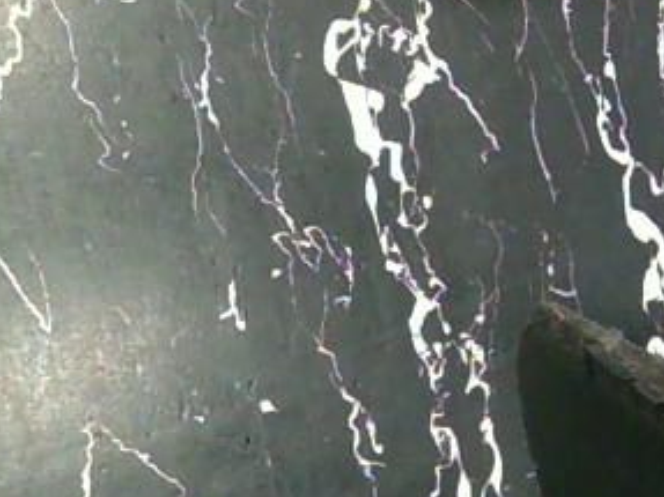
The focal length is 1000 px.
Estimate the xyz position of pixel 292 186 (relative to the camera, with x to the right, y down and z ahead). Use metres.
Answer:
(-0.014, -0.021, 0.331)

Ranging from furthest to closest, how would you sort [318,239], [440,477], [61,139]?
[440,477] > [318,239] > [61,139]

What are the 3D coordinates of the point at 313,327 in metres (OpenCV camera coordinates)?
(-0.007, 0.026, 0.338)

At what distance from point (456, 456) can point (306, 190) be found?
0.12 m

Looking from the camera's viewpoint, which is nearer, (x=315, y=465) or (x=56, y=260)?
(x=56, y=260)

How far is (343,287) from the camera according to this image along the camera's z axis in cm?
34.6

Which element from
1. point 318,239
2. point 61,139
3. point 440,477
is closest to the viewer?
point 61,139

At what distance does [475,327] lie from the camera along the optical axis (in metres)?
0.39

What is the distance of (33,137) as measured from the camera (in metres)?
0.27

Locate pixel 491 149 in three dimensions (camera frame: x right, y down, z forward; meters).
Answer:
(0.060, -0.039, 0.392)

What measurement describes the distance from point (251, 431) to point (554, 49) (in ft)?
0.67

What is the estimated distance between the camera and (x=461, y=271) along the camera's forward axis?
0.38m

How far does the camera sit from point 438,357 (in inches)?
14.79

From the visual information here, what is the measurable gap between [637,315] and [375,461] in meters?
0.16

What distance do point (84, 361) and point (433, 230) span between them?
0.14 m

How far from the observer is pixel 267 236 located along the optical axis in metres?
0.33

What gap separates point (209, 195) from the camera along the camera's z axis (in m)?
0.31

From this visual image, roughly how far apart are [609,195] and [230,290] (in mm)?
196

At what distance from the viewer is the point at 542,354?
14.2 cm

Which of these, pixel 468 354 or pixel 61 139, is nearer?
pixel 61 139

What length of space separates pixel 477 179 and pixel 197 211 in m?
0.13

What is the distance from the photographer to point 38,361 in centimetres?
27.6
